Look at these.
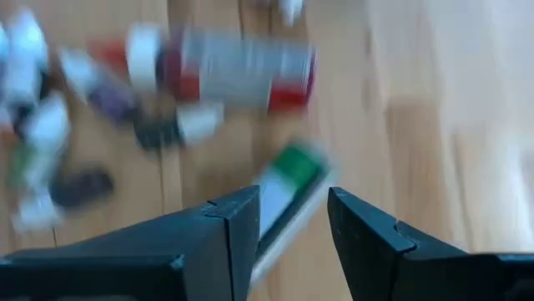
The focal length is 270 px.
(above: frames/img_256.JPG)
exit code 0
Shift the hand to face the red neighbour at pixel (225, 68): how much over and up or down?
left 3.4 cm, then up 4.7 cm
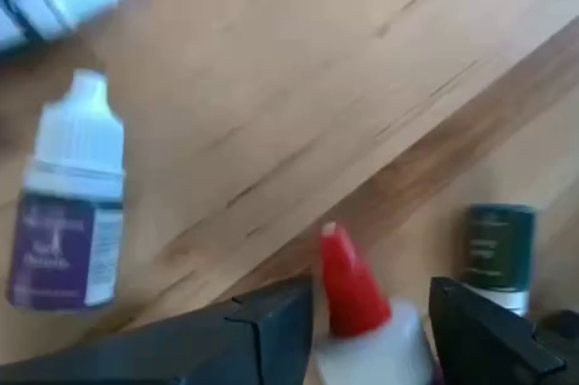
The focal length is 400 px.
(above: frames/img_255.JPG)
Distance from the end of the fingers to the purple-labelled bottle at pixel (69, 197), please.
7.5 cm
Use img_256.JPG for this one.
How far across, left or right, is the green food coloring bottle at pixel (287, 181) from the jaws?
left 0.2 cm
